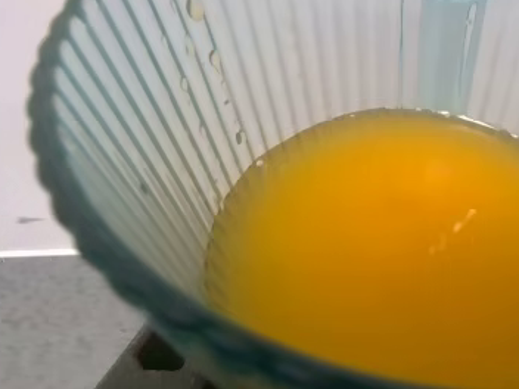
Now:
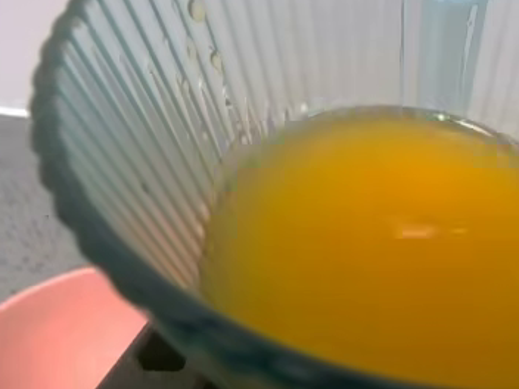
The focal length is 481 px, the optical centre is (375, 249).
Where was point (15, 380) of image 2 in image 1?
out of view
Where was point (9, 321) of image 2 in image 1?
out of view
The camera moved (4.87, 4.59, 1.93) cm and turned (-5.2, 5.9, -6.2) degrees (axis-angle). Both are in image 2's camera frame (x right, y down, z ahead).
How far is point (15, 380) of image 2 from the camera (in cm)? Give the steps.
In image 1: out of view, so can't triangulate
Depth by eye ≈ 22.6 cm
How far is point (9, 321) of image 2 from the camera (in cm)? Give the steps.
In image 1: out of view, so can't triangulate
Depth by eye ≈ 21.6 cm
